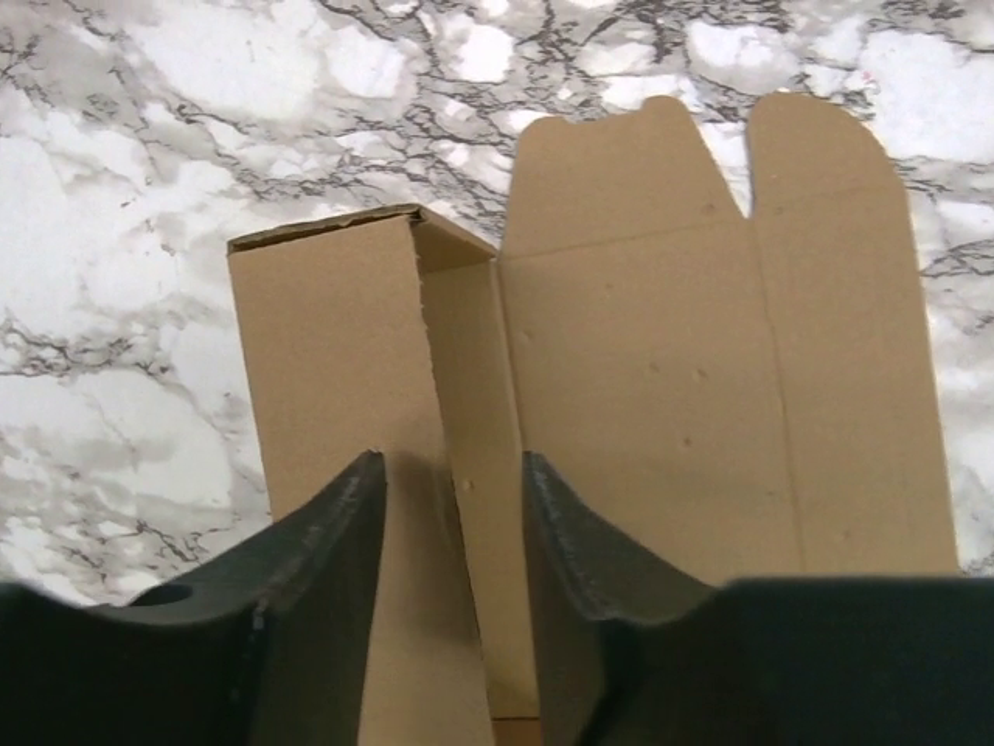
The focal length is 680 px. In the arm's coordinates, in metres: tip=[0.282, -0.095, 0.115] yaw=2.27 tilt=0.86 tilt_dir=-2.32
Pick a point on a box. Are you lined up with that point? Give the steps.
Box: pixel (682, 345)
Spot straight below the gripper: (458, 460)
Offset right in the image ≈ 0.066 m
Offset up in the image ≈ 0.030 m
Image right, in the arm's axes = (cos(yaw), sin(yaw)) = (cos(2.27), sin(2.27)) = (-0.644, 0.765)
Image up, in the arm's axes = (-sin(yaw), cos(yaw)) = (-0.765, -0.644)
Move = offset right × image right + offset up × image up = 0.066 × (-0.644, 0.765) + 0.030 × (-0.765, -0.644) = (-0.065, 0.031) m
Goal = tip + move = (0.282, -0.095) + (-0.065, 0.031) = (0.217, -0.064) m
Length of the move = √((-0.065)² + 0.031²) = 0.072 m
Lined up (within 0.02 m)? 0.072 ≥ 0.02, so no
